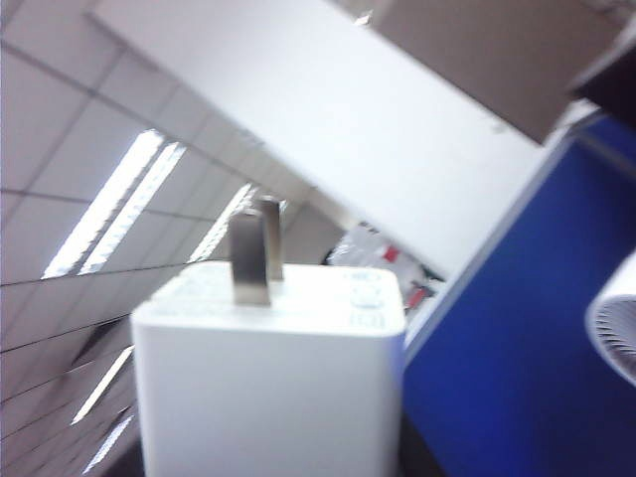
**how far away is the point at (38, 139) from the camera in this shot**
Approximately 2.08 m

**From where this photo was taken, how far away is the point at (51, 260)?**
Approximately 2.68 m

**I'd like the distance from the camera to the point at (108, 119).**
Approximately 2.39 m

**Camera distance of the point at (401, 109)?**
Approximately 1.84 m

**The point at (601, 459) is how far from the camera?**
Approximately 0.68 m

